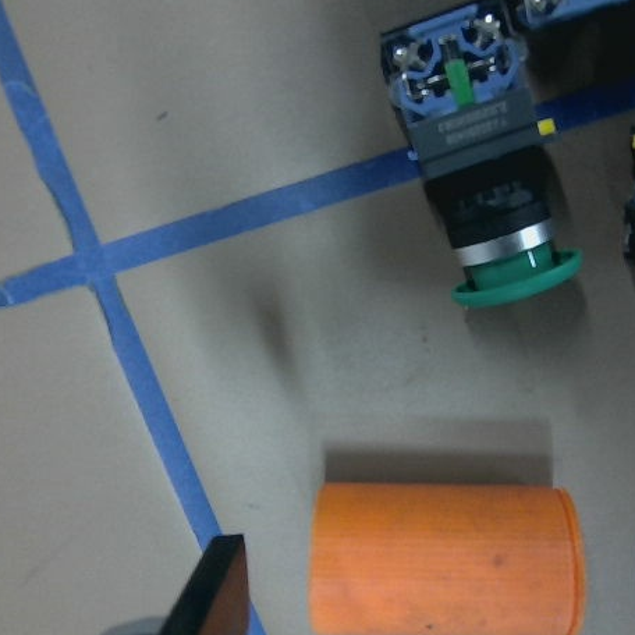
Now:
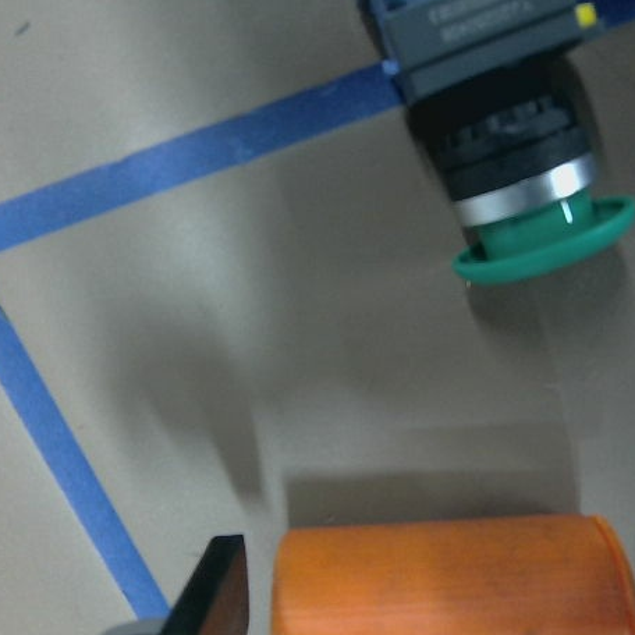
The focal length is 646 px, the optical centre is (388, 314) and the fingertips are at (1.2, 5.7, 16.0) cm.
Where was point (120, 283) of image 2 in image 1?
[213, 294]
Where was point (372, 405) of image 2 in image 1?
[392, 395]
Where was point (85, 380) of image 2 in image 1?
[181, 364]
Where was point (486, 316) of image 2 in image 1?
[480, 332]
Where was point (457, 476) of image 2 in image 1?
[455, 455]
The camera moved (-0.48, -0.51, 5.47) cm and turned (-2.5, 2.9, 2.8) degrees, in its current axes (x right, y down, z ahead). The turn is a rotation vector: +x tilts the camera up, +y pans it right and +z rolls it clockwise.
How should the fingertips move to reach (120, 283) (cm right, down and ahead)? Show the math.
In image 1: (213, 294)
Lens distortion: small
Without the rotation = (213, 294) rotated by (2.5, -2.9, -2.8) degrees = (176, 275)
Shift in x = 176 - 120 = 56 px
Pixels from centre = 176 - 388 = -212 px
Depth = (focal length * move right - pixels from centre * move ahead) / shift = (646 * (-0.48) - (-212) * 5.47) / 56 = (-310.08 - (-1159.64)) / 56 = 849.56 / 56 = 15.2 cm
Right of the camera = (x - centre x) * depth / focal length = (120 - 388) * 15.2 / 646 = -6.3 cm
Down from the camera = (y - centre y) * depth / focal length = (283 - 314) * 15.2 / 646 = -0.7 cm
Offset = (right, down, depth) - fingertips = (-6.3, -0.7, 15.2) - (1.2, 5.7, 16.0) = (-7.5, -6.4, -0.8) cm
Is that point where the fingertips would close? no
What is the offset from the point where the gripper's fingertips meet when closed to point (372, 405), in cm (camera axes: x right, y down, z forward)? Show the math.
In image 1: (392, 395)
Lens distortion: small
Without the rotation = (392, 395) rotated by (2.5, -2.9, -2.8) degrees = (363, 367)
Shift in y = 367 - 405 = -38 px
Pixels from centre = 367 - 314 = 53 px
Depth = (focal length * move down - pixels from centre * move ahead) / shift = (646 * (-0.51) - 53 * 5.47) / (-38) = (-329.46 - 289.91) / (-38) = -619.37 / (-38) = 16.3 cm
Right of the camera = (x - centre x) * depth / focal length = (372 - 388) * 16.3 / 646 = -0.4 cm
Down from the camera = (y - centre y) * depth / focal length = (405 - 314) * 16.3 / 646 = 2.3 cm
Offset = (right, down, depth) - fingertips = (-0.4, 2.3, 16.3) - (1.2, 5.7, 16.0) = (-1.6, -3.4, 0.3) cm
Is that point where the fingertips would close? no
